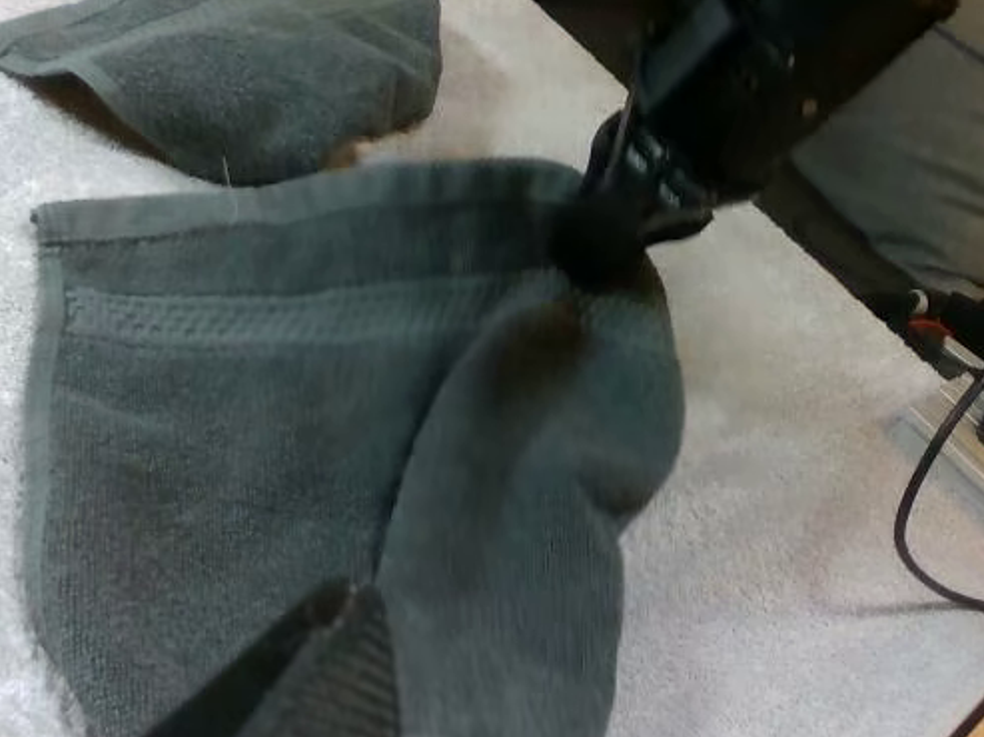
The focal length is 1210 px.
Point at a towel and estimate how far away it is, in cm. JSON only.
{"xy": [306, 382], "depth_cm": 44.5}
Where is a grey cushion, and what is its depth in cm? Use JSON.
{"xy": [923, 162], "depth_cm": 127.2}
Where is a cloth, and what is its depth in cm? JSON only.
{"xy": [274, 62], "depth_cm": 55.6}
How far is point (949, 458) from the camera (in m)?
0.55
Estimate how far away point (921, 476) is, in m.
0.54
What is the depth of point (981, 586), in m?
0.51
